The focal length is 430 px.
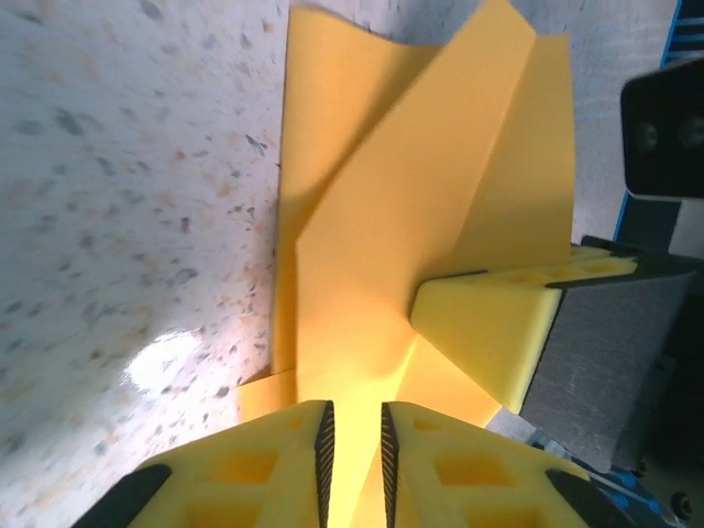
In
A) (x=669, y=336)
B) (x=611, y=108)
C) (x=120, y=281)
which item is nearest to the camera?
(x=120, y=281)

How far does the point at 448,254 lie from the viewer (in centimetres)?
13.3

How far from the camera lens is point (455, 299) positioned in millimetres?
120

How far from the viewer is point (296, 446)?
2.71 inches

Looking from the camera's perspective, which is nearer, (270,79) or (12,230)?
(12,230)

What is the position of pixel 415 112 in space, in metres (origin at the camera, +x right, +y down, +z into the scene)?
(0.017, -0.042, 0.118)

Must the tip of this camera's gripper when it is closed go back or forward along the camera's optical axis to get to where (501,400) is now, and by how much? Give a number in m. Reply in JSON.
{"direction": "forward", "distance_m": 0.018}

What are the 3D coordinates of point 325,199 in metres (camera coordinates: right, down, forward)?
(-0.007, -0.017, 0.114)

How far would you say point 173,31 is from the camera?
0.084 meters

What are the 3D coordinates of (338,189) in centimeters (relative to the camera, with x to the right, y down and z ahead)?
(-0.4, -2.0, 11.5)

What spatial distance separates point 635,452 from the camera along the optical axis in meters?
0.118

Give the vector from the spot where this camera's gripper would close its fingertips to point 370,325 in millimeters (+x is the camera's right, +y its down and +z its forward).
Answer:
(4, -16, 34)

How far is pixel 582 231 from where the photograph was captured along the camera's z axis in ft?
1.282

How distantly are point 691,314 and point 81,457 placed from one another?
15.4 centimetres

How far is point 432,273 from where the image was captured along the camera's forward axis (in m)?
0.132

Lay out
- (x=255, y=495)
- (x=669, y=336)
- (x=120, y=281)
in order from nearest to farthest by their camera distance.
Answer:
(x=255, y=495) → (x=120, y=281) → (x=669, y=336)

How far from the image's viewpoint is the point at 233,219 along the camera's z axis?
105mm

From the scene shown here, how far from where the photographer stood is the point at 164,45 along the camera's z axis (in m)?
0.083

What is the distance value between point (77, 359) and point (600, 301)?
0.118 meters

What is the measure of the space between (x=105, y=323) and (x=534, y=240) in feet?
0.377

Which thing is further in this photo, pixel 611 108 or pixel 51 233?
pixel 611 108

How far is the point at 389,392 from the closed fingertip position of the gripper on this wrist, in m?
0.046

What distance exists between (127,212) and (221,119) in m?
0.029

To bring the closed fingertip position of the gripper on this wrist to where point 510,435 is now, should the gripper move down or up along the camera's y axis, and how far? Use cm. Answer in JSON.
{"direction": "down", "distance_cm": 11.8}

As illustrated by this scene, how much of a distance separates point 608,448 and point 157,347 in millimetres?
119

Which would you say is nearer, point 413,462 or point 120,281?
point 413,462

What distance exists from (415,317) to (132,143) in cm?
8.7
